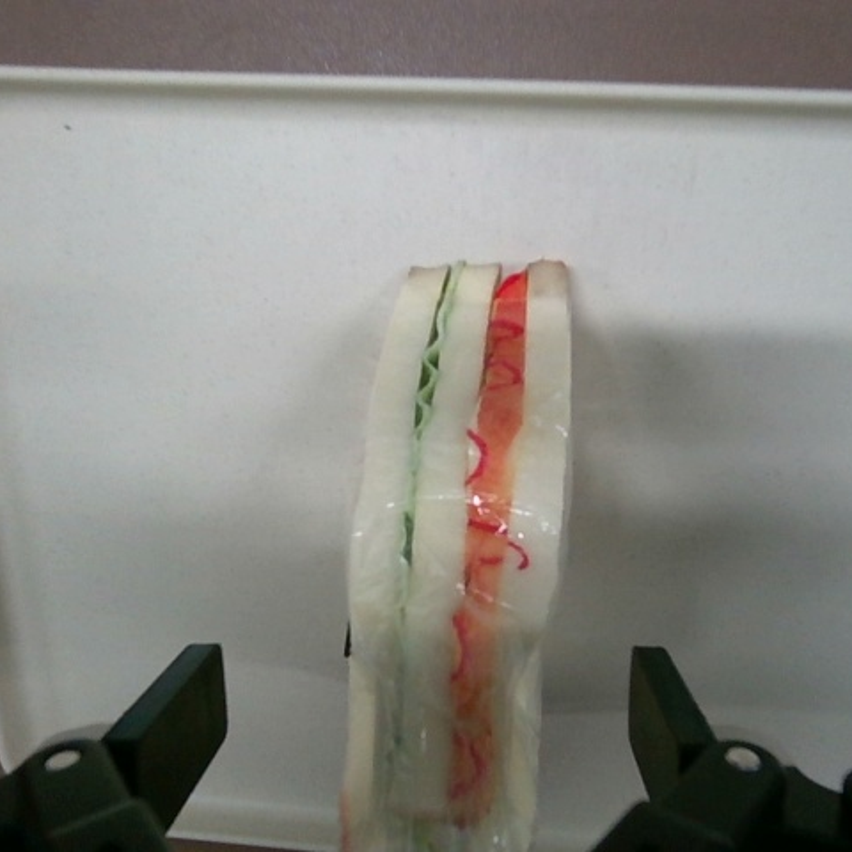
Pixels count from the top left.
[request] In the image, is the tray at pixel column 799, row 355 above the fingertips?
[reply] yep
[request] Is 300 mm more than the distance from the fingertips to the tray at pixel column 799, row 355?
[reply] yep
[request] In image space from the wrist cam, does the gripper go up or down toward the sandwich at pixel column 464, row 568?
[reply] up
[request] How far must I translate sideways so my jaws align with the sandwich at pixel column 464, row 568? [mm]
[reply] right 8
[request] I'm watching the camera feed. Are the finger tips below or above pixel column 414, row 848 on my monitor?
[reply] above
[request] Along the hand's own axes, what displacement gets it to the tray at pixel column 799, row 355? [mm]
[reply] right 105, then up 68, then forward 49
